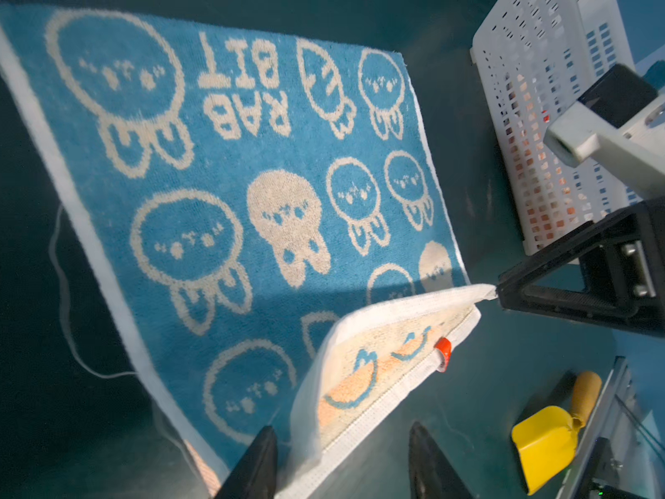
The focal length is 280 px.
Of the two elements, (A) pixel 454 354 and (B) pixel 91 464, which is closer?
(B) pixel 91 464

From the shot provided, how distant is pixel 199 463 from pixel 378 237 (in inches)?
6.32

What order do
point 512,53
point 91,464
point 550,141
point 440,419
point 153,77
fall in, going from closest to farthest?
1. point 91,464
2. point 153,77
3. point 550,141
4. point 440,419
5. point 512,53

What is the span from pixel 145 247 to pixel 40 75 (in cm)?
7.5

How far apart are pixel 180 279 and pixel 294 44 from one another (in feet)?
0.53

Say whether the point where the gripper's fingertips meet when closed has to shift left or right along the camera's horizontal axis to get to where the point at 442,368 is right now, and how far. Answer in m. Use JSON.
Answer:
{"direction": "right", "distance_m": 0.086}

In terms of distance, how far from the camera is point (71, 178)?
0.12 m

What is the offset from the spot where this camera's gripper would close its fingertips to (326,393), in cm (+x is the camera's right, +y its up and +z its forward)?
(-0.6, -2.4, 6.8)

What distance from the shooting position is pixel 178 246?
13.7 centimetres

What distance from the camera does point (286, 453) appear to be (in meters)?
0.10

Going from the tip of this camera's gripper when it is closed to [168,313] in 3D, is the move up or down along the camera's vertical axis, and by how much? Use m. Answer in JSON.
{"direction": "up", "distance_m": 0.026}

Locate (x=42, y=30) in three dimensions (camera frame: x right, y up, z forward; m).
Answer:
(-0.121, 0.086, 0.126)

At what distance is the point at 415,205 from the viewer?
236 mm

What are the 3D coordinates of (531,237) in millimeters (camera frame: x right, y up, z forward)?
(241, 13, 326)

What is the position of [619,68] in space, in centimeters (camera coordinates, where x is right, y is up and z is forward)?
(16.9, 9.9, 16.0)

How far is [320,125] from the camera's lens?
196 millimetres

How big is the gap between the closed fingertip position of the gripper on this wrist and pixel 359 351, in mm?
78

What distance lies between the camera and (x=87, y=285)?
0.404ft

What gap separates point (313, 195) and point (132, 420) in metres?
0.14

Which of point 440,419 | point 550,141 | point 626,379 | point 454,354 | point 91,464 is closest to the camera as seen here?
point 91,464

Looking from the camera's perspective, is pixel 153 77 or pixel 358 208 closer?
pixel 153 77

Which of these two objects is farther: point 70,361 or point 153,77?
point 153,77

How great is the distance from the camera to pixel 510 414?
0.27m

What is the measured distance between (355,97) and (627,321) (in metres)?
0.22

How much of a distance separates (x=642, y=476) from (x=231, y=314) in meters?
0.74

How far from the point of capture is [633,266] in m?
0.14

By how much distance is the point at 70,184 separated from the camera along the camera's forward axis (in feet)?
0.40
